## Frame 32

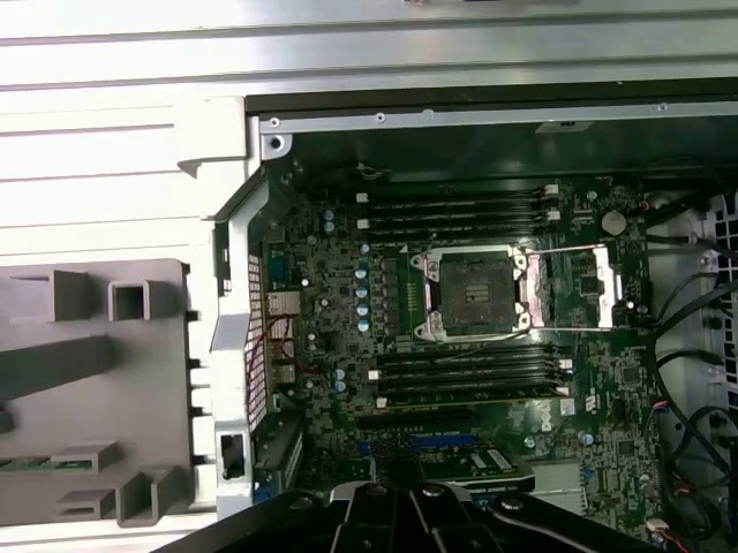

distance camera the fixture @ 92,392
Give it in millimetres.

370 millimetres.

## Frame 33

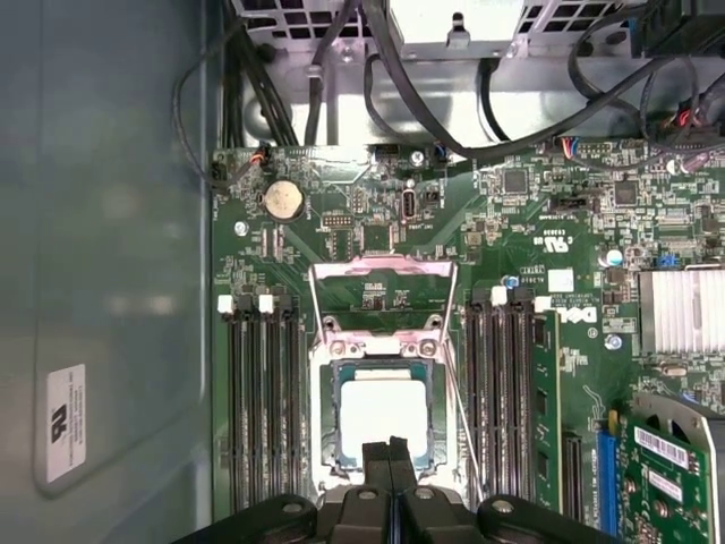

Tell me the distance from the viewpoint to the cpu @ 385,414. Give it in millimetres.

226 millimetres.

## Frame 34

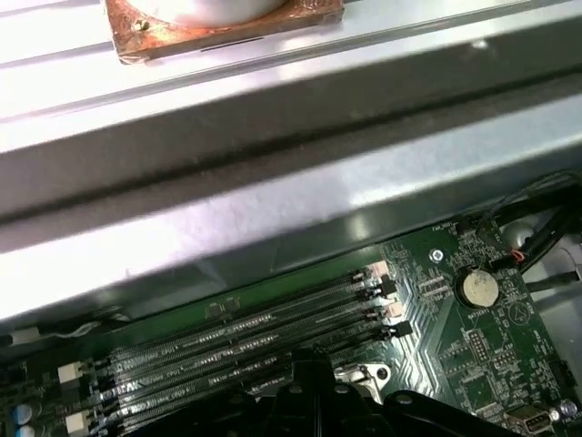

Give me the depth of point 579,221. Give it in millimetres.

225 millimetres.

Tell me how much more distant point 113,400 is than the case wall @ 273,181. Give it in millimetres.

119 millimetres.

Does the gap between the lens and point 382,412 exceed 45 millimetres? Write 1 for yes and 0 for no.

1

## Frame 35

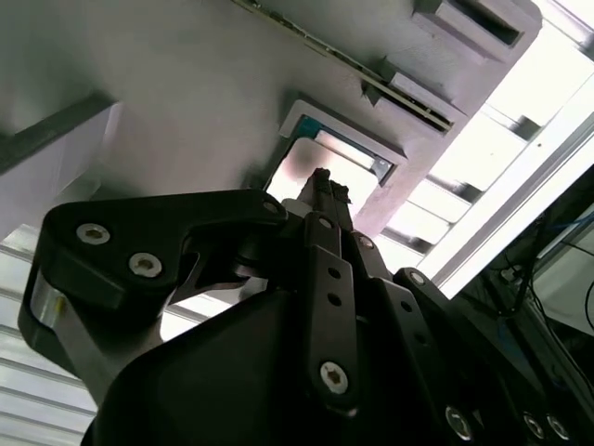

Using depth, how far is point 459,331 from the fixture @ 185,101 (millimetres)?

141 millimetres.

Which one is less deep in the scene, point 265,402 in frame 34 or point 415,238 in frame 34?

Point 265,402 in frame 34.

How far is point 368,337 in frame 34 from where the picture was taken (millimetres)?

183 millimetres.

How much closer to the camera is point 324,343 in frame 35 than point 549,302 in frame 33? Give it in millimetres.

166 millimetres.

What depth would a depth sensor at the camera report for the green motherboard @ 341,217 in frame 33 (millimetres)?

239 millimetres.

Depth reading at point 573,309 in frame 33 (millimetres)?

234 millimetres.

